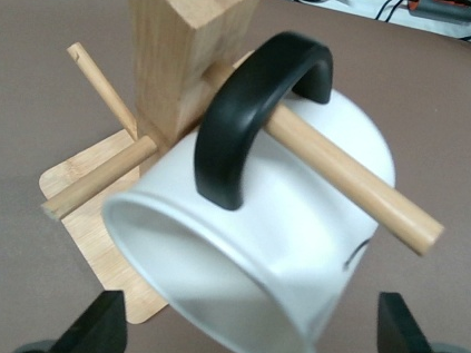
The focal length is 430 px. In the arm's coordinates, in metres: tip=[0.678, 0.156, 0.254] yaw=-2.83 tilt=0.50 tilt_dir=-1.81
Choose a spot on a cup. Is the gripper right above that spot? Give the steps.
Cup: at (264, 248)
Going straight down, the gripper lands at: (230, 313)
Offset right in the picture ~ -0.003 m
Offset up in the picture ~ 0.021 m
Picture right, in the arm's axes = (cos(yaw), sin(yaw)) = (cos(-2.83), sin(-2.83)) = (-0.952, -0.307)
Picture up, in the arm's axes = (-sin(yaw), cos(yaw)) = (0.307, -0.952)
Move = offset right * picture right + offset up * picture up = -0.003 * (-0.952, -0.307) + 0.021 * (0.307, -0.952) = (0.009, -0.019) m
Target = tip + move = (0.678, 0.156) + (0.009, -0.019) = (0.687, 0.137) m
Length of the move = sqrt(0.009**2 + (-0.019)**2) = 0.021 m
Lined up (within 0.02 m)? 0.021 >= 0.02, so no
